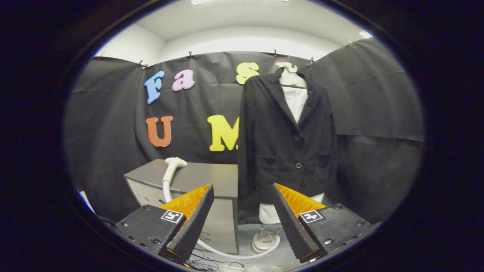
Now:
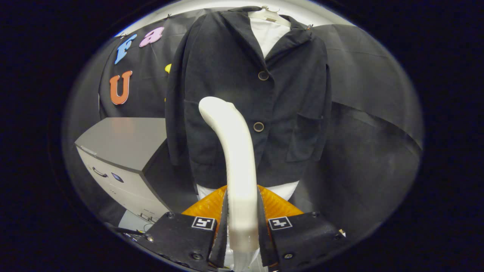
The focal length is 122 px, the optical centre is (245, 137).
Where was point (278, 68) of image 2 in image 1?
[304, 129]
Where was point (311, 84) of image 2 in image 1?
[322, 133]
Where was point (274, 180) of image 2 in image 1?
[309, 194]
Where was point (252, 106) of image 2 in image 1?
[294, 154]
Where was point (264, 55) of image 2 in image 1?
[297, 122]
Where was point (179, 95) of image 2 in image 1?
[249, 150]
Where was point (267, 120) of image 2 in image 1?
[303, 161]
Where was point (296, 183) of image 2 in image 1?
[322, 194]
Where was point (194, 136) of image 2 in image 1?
[264, 174]
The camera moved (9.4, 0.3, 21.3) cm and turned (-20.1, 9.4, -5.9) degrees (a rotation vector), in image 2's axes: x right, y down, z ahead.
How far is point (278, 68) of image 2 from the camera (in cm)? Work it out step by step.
In image 1: (304, 129)
Lens distortion: too large to triangulate
Depth by eye ≈ 20.9 cm
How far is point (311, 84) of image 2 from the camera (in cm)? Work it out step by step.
In image 1: (322, 133)
Lens distortion: too large to triangulate
Depth by eye ≈ 23.7 cm
